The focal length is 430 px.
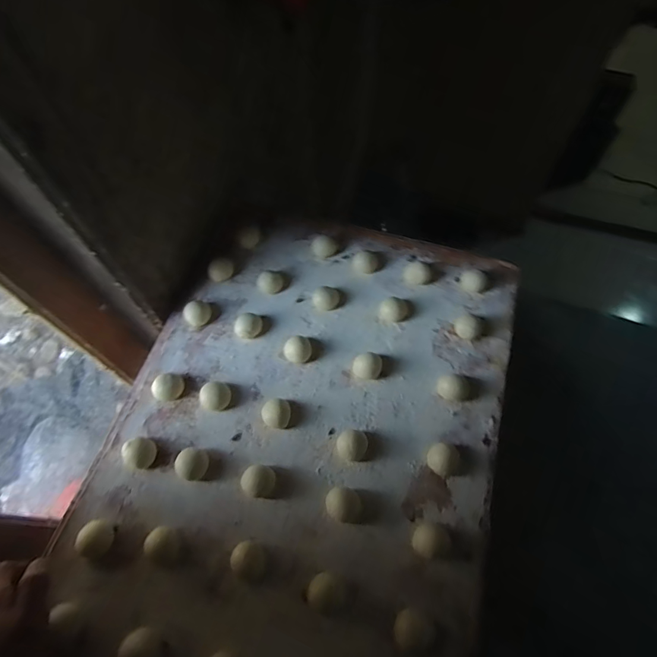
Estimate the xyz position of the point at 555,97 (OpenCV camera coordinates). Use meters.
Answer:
(0.636, -0.648, 1.204)

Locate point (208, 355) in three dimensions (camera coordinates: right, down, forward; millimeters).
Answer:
(-151, 34, 539)

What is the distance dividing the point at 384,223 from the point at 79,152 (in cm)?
114.1

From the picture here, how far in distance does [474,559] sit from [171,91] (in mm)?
606

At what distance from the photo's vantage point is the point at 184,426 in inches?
19.45

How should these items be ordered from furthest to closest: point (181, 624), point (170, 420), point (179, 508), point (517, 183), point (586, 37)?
point (517, 183)
point (586, 37)
point (170, 420)
point (179, 508)
point (181, 624)

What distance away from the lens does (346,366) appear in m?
0.530

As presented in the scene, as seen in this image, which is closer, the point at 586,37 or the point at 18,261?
the point at 18,261

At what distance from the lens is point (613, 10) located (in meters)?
1.090

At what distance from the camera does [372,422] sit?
0.500 meters

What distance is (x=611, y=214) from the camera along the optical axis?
1.800 metres

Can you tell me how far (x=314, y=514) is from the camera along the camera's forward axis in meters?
0.455

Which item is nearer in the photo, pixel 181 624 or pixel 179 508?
pixel 181 624

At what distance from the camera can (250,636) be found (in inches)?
15.96

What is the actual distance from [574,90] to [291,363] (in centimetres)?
122.7

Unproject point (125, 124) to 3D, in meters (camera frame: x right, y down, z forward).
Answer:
(-0.204, -0.205, 0.432)

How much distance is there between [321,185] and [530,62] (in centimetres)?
64.5

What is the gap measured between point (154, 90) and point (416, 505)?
52.6 centimetres

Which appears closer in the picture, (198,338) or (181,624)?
(181,624)

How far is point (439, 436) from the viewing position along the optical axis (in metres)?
0.491

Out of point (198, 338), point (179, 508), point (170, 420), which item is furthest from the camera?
point (198, 338)

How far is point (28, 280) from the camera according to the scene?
495mm

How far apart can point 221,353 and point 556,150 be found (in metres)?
1.291
